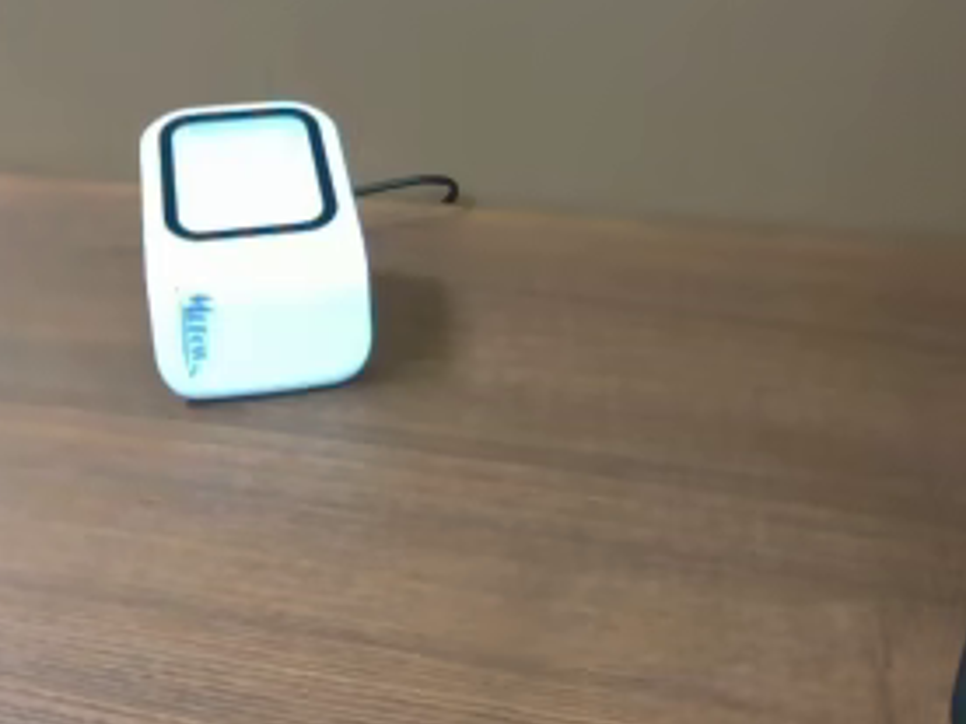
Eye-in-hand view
Operator: Not the length, the width: how wide is the white scanner? Tell me briefly.
Robot: About 8.7 cm.
